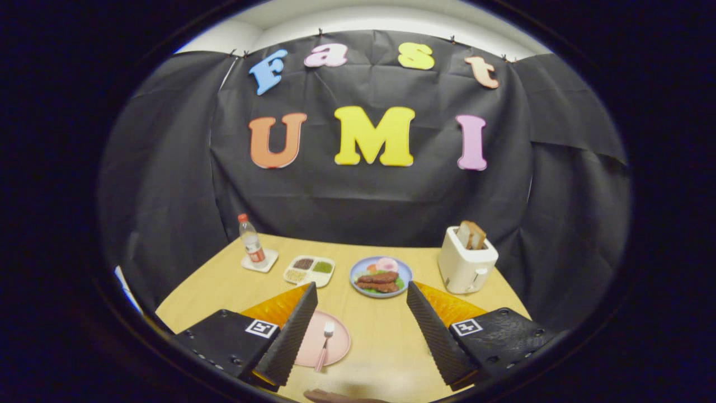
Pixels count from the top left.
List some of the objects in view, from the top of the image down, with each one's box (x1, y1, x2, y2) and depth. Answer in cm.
- yellow letter: [335, 106, 415, 166]; 71.3 cm
- orange letter: [248, 113, 307, 168]; 76.7 cm
- plastic bottle: [238, 214, 267, 268]; 48.7 cm
- bread slice: [456, 221, 486, 250]; 46.3 cm
- white toaster: [438, 226, 498, 294]; 41.1 cm
- white divided tray: [284, 255, 335, 288]; 51.3 cm
- blue plate: [349, 256, 413, 298]; 56.8 cm
- grilled meat: [357, 272, 398, 284]; 49.2 cm
- grilled meat: [356, 281, 398, 293]; 45.8 cm

